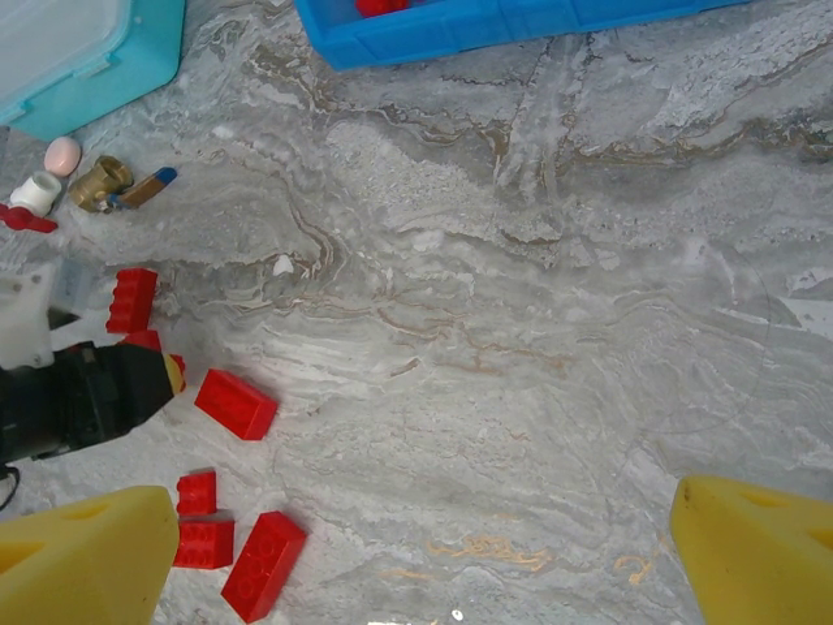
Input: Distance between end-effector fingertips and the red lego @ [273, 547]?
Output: 11.5in
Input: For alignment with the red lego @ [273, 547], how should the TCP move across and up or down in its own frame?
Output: left 3.8in; down 8.5in
